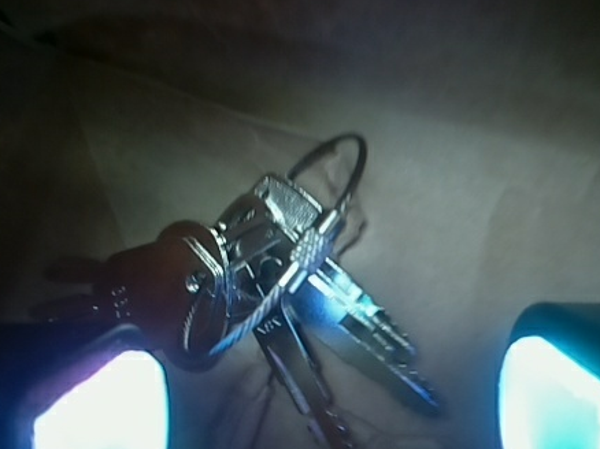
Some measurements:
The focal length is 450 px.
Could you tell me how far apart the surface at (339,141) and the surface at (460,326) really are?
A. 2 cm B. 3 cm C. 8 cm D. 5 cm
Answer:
D
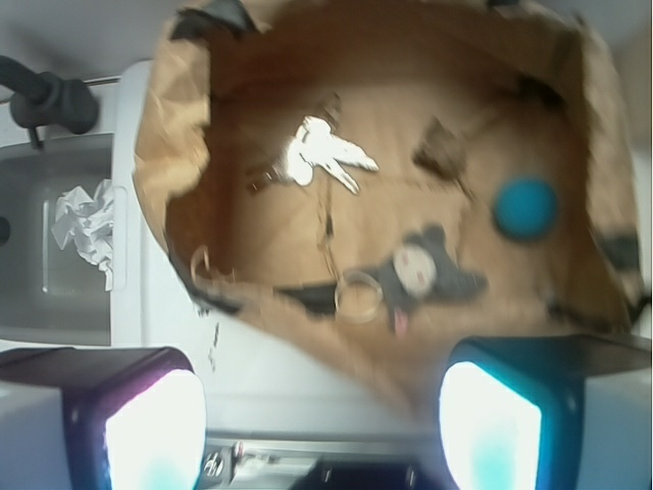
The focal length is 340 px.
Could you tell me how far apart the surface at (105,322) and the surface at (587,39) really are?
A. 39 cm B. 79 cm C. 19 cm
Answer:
A
